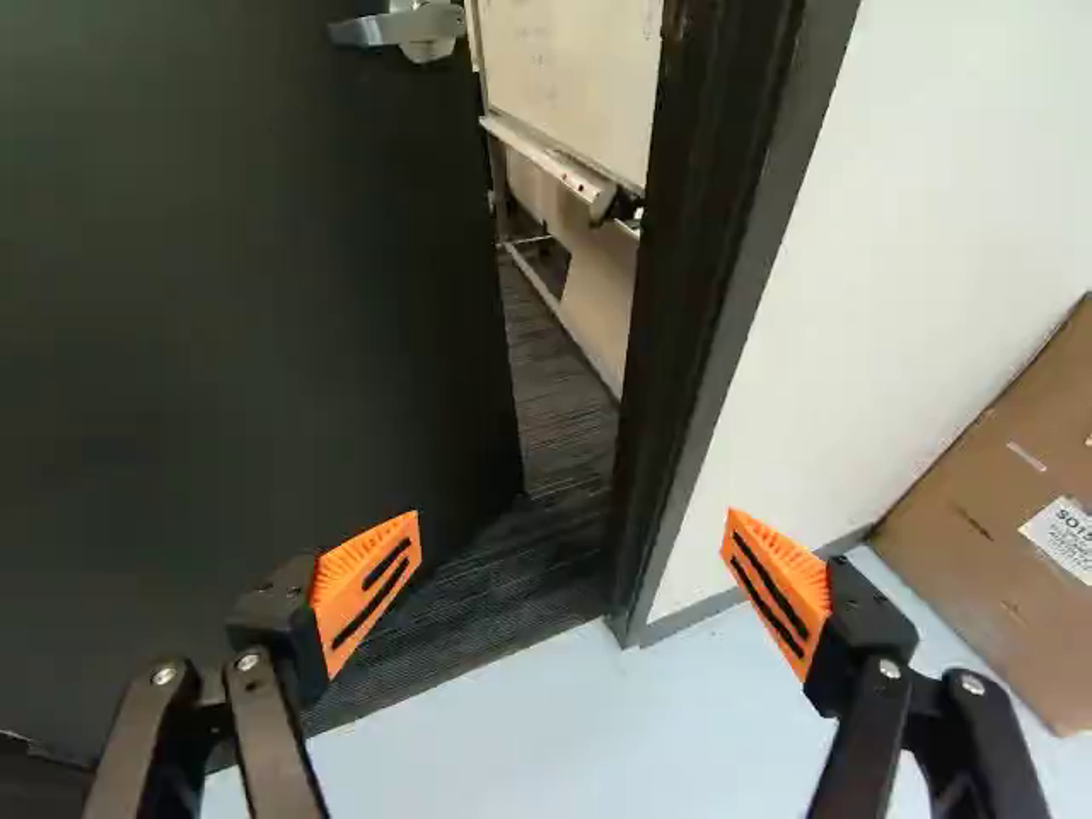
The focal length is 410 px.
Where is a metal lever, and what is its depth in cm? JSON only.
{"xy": [401, 28], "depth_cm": 41.0}
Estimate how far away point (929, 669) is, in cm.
82.9
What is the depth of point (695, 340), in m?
0.350
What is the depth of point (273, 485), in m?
0.612
